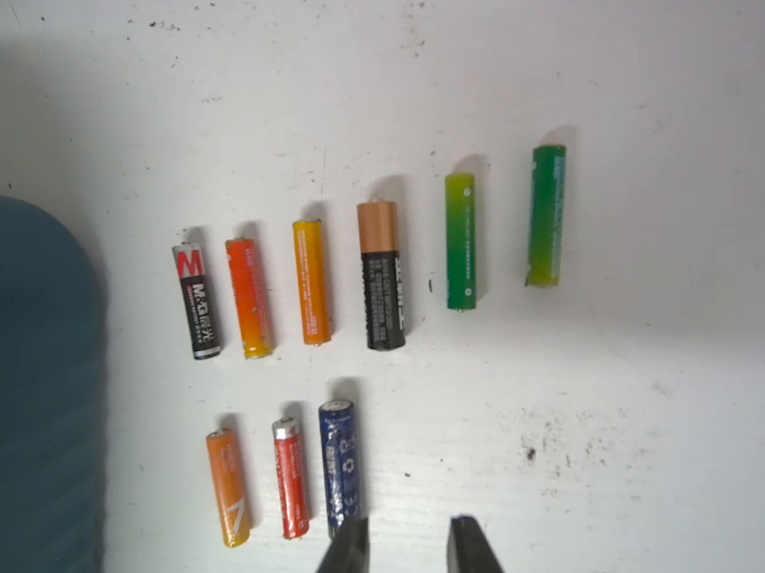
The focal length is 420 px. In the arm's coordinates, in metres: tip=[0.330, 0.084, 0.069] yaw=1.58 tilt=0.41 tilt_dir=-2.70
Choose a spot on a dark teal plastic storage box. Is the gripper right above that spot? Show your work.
Dark teal plastic storage box: pixel (10, 381)
Spot straight below the gripper: (429, 429)
Offset right in the image ≈ -0.122 m
Offset up in the image ≈ 0.024 m
Image right, in the arm's axes = (cos(yaw), sin(yaw)) = (cos(1.58), sin(1.58)) = (-0.009, 1.000)
Image up, in the arm's axes = (-sin(yaw), cos(yaw)) = (-1.000, -0.009)
Move = offset right × image right + offset up × image up = -0.122 × (-0.009, 1.000) + 0.024 × (-1.000, -0.009) = (-0.023, -0.122) m
Target = tip + move = (0.330, 0.084) + (-0.023, -0.122) = (0.307, -0.038) m
Distance to move = √((-0.023)² + (-0.122)²) = 0.124 m
Lined up (within 0.02 m)? 0.124 ≥ 0.02, so no
